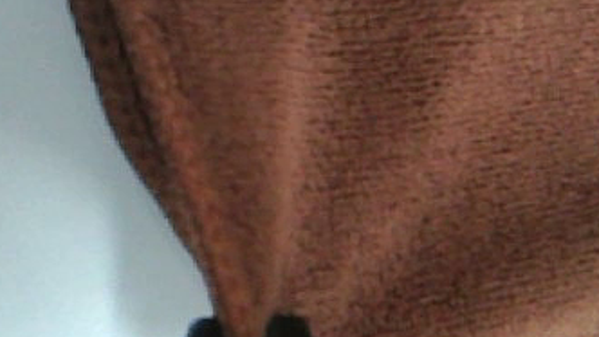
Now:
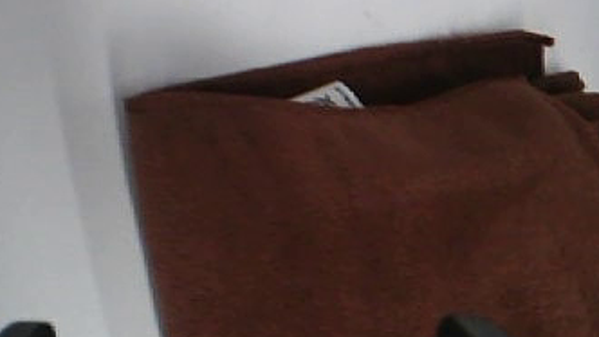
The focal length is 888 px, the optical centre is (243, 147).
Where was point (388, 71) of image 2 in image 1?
out of view
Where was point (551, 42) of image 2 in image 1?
out of view
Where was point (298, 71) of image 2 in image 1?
out of view
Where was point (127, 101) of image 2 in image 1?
out of view
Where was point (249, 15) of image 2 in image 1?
out of view
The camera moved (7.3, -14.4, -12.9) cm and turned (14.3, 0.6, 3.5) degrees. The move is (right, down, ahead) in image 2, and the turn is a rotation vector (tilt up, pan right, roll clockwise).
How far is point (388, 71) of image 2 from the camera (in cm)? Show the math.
Match in image 1: out of view, so can't triangulate
Estimated depth ≈ 31.5 cm
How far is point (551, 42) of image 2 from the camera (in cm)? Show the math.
Match in image 1: out of view, so can't triangulate
Estimated depth ≈ 32.8 cm
